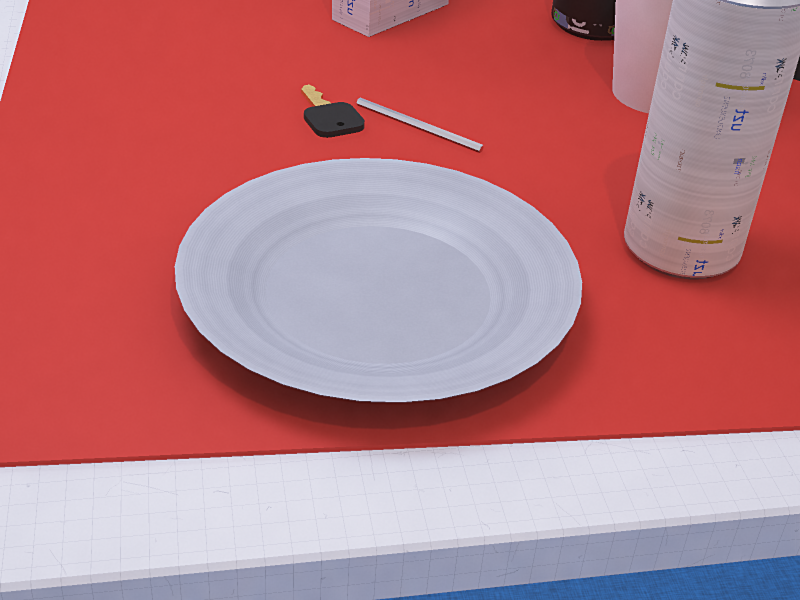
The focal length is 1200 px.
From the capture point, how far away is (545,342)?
0.460 m

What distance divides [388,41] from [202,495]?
1.185ft

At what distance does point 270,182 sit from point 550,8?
287 millimetres

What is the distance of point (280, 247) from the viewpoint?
0.518 metres

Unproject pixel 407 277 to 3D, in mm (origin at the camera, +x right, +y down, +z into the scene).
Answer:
(3, -10, 509)

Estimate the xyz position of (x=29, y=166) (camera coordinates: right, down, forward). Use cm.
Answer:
(-17.6, -6.3, 56.8)

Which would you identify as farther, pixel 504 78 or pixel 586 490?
pixel 504 78

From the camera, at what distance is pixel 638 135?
0.625m

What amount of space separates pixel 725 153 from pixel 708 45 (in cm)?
4.7

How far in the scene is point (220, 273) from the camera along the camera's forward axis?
0.490 meters

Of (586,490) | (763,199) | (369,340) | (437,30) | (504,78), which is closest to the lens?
(586,490)

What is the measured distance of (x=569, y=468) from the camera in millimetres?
434

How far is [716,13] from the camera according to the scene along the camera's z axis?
45.1 cm

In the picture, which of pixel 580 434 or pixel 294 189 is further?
pixel 294 189

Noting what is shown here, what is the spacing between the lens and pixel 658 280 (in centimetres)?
52.5

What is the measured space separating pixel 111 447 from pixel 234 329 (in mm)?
66

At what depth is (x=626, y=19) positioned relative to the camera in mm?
621

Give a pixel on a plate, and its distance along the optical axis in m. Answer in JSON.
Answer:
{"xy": [378, 280], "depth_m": 0.506}
